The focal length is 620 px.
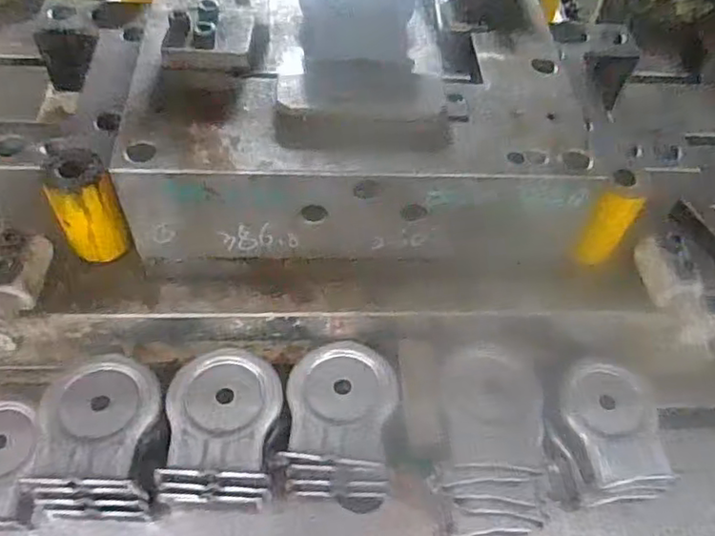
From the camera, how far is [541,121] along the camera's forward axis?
0.530 m

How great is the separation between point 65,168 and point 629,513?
61.4 centimetres

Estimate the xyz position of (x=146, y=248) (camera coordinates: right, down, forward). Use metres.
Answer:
(-0.182, -0.017, 0.537)

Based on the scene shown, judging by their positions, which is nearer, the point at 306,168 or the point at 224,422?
the point at 306,168

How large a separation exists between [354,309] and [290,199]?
4.98 inches

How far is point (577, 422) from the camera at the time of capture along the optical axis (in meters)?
0.609

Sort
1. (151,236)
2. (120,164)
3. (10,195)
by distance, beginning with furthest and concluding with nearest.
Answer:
(10,195), (151,236), (120,164)

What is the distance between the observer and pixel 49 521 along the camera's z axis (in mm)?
574

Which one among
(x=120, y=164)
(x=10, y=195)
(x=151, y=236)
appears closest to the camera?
(x=120, y=164)

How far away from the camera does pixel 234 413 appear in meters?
0.555

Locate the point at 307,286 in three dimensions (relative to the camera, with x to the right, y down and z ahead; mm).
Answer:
(-46, 17, 568)

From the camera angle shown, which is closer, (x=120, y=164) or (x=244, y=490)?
(x=120, y=164)

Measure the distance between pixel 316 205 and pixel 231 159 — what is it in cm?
7.9

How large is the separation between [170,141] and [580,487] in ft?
1.603

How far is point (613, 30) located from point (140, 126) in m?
0.573

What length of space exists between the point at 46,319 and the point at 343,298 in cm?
26.9

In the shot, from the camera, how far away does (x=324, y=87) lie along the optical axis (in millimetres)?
520

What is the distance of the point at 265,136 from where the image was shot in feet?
1.616

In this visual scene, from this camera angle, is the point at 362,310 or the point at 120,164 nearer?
the point at 120,164

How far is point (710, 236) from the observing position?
0.814m

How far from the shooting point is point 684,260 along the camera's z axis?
0.587 metres

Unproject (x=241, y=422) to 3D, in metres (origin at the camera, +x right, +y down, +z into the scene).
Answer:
(-0.102, 0.136, 0.548)

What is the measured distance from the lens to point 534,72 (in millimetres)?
571
